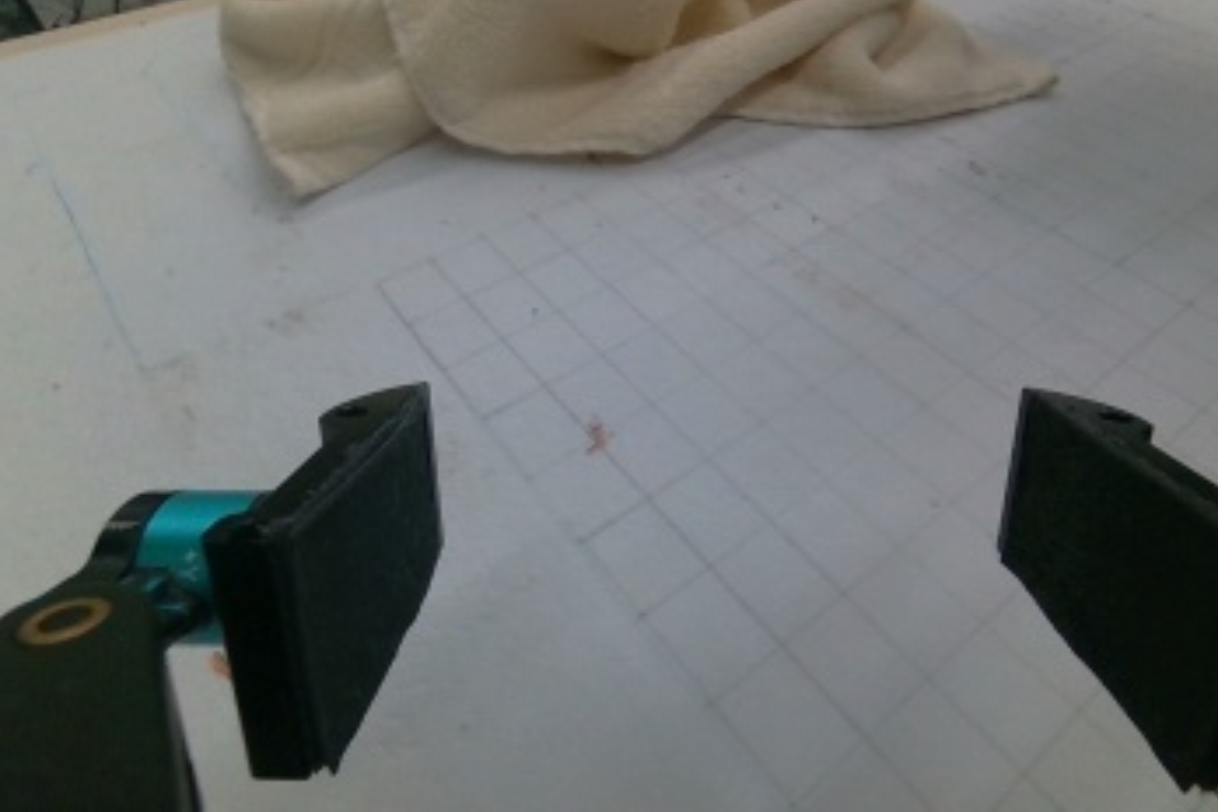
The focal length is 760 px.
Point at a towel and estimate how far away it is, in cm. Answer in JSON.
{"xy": [547, 64], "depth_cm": 29.5}
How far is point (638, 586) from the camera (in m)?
0.17
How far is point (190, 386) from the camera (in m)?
0.22
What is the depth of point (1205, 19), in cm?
37.8
